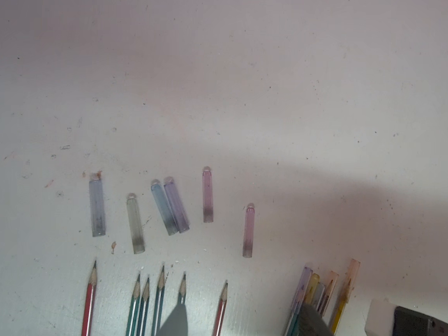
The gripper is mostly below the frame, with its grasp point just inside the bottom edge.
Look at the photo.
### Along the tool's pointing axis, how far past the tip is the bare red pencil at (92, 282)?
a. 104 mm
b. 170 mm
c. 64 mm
a. 104 mm

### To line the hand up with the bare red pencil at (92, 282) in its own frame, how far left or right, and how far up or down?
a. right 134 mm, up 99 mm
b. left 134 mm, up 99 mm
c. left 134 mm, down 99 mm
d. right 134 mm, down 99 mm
c. left 134 mm, down 99 mm

